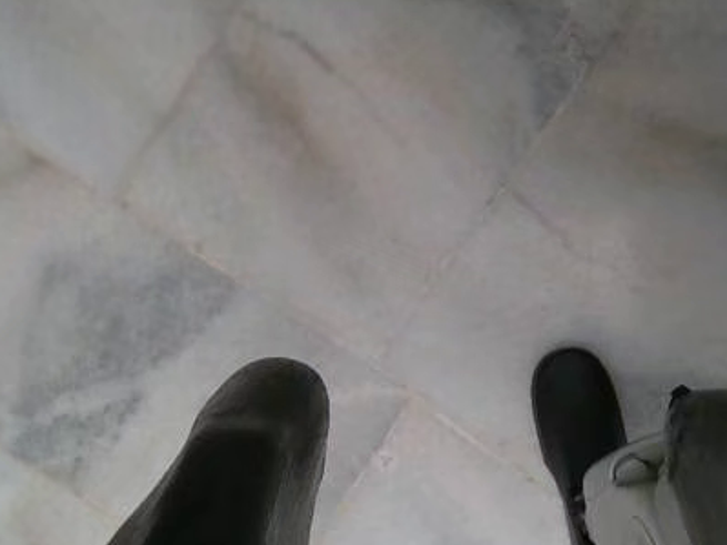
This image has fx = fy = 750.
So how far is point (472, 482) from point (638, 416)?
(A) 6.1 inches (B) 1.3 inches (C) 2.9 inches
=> (A) 6.1 inches
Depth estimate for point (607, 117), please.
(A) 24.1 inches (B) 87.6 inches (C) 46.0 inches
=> (A) 24.1 inches
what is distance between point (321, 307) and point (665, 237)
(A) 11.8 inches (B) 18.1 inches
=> (A) 11.8 inches
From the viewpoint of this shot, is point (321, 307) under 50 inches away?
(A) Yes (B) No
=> (A) Yes
